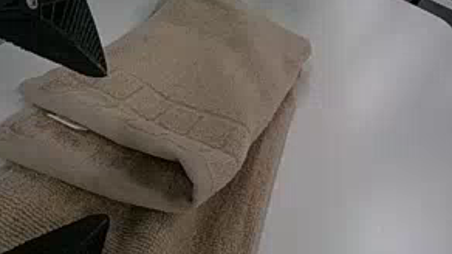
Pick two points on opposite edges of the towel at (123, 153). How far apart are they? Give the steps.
Actual size ≈ 18.6 cm
Edges: (5, 122), (270, 193)
Apparent size = √((270 − 5)² + (193 − 122)²) = 274 px
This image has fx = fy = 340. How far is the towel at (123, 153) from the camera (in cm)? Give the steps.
Distance from the camera = focal length × actual size ÷ apparent size = 340 × 18.6 ÷ 274 = 23.1 cm
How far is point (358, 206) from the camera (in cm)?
28.8
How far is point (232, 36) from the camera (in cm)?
34.3
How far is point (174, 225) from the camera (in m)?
0.201
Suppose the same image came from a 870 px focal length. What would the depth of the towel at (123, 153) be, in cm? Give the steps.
Distance from the camera = focal length × actual size ÷ apparent size = 870 × 18.6 ÷ 274 = 59.1 cm
